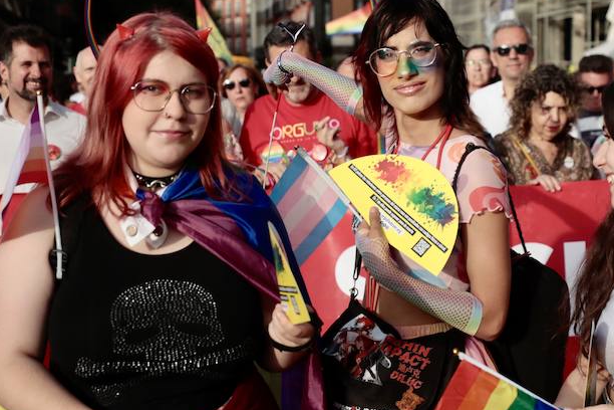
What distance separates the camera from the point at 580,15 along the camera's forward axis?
30.6 meters

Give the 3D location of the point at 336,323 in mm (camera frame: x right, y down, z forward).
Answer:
(73, 282, 2509)

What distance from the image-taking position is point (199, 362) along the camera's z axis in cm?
212

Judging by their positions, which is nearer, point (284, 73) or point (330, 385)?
point (330, 385)

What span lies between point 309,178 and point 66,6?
177ft

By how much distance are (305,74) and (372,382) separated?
935 millimetres

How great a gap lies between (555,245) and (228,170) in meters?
2.37

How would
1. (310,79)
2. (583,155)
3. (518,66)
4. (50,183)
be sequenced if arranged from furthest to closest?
1. (518,66)
2. (583,155)
3. (310,79)
4. (50,183)

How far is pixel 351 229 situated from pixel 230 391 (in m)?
0.76

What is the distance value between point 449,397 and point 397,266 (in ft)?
1.09

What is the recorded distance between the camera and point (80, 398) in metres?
2.11

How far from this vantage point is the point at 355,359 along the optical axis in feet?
7.92

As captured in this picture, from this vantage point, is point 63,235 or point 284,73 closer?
point 63,235

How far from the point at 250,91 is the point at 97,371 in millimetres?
5032

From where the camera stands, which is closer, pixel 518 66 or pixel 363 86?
pixel 363 86

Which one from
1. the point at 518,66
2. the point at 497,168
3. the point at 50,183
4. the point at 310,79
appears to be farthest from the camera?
the point at 518,66

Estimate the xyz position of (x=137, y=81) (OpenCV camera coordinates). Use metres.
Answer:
(-0.33, -0.24, 2.12)

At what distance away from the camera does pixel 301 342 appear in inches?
83.3

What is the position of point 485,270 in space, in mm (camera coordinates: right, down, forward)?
(397, 147, 2298)

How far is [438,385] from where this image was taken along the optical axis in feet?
7.68

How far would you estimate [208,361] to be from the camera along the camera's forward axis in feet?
6.97

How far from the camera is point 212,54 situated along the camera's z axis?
2213mm

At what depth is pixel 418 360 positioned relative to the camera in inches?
92.7
